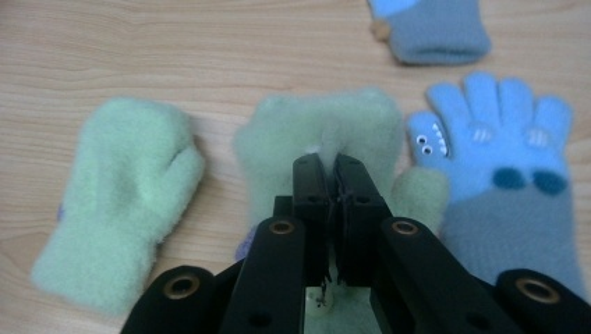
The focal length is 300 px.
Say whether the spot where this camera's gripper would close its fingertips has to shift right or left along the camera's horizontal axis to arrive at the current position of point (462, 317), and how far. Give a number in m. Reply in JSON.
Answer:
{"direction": "right", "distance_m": 0.017}

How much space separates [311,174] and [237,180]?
0.092m

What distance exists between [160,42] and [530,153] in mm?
255

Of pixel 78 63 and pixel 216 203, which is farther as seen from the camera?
pixel 78 63

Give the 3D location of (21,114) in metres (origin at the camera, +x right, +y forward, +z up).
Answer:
(-0.193, 0.213, 0.037)

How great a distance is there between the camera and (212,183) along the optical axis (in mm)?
178

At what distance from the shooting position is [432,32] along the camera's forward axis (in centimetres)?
18.8

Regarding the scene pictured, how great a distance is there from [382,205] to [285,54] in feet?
0.548

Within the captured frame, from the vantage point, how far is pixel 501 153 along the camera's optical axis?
15.9 centimetres

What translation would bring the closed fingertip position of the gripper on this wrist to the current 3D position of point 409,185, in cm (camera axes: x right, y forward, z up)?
(5.1, 4.6, -0.3)

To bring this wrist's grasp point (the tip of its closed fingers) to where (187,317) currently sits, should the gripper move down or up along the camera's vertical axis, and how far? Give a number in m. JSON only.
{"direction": "down", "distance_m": 0.019}

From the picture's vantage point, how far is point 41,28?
0.251m

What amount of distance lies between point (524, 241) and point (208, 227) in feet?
0.513

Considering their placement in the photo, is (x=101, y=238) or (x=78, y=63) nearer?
(x=101, y=238)

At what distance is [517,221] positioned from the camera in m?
0.143

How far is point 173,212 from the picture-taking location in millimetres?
156

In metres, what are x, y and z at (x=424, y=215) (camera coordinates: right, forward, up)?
(0.060, 0.139, -0.022)

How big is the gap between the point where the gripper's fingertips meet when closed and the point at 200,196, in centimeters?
9.0

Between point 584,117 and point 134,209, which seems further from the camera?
point 584,117

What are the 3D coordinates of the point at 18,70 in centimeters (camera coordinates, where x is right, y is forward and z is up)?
(-21.3, 23.2, 7.4)

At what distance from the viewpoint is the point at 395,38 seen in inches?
7.76

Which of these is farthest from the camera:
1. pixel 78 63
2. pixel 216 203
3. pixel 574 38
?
pixel 78 63

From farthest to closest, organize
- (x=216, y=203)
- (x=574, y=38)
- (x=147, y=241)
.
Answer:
(x=574, y=38) > (x=216, y=203) > (x=147, y=241)

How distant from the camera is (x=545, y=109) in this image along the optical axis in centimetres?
17.1

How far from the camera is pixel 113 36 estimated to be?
0.785 ft

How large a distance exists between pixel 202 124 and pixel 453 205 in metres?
0.153

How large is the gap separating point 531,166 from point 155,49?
25.6 cm
